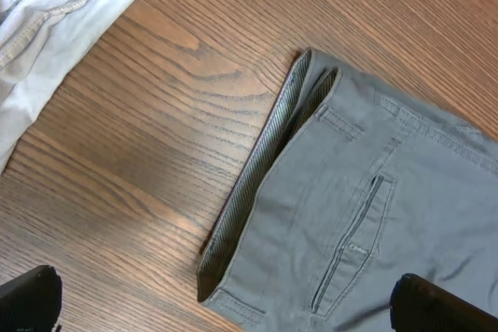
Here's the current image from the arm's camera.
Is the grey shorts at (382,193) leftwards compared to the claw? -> nope
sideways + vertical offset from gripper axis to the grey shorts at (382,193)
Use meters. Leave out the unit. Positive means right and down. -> (0.141, 0.095)
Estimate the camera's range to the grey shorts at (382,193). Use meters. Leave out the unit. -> 0.322
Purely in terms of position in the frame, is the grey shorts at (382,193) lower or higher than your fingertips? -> higher
